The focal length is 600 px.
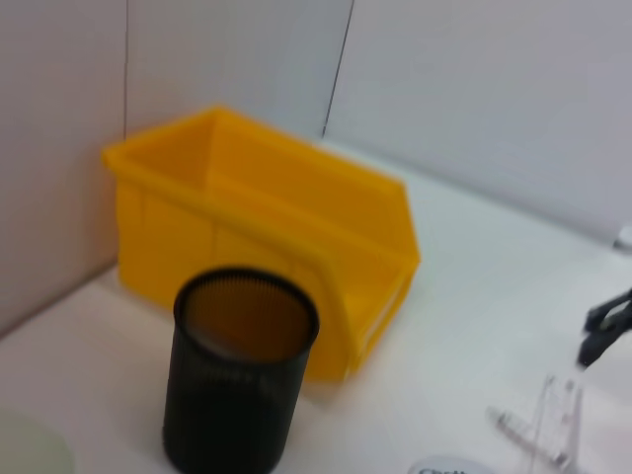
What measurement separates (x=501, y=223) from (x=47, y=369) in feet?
1.725

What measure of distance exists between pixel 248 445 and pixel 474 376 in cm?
22.0

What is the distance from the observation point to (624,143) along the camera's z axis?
2.294 feet

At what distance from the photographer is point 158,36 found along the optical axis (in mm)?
451

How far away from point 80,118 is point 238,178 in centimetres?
15.5

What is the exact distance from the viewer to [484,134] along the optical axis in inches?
29.73

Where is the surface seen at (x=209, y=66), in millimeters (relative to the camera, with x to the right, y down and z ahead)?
(-87, -151, 527)

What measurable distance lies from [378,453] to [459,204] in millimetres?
410

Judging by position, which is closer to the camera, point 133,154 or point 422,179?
point 133,154

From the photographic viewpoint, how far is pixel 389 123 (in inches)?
31.42

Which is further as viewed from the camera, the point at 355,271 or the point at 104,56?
the point at 355,271

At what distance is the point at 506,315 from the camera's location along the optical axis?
571 millimetres

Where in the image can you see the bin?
[266, 198]

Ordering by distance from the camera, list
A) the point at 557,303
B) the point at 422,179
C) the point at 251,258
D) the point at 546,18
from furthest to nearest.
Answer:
the point at 422,179 → the point at 546,18 → the point at 557,303 → the point at 251,258

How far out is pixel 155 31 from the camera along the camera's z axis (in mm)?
445

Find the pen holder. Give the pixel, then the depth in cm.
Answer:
(243, 385), 31.9 cm

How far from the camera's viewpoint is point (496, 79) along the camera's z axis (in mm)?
722

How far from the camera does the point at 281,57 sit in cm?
64.2

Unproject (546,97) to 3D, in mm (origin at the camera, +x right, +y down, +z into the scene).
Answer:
(276, -166, 709)
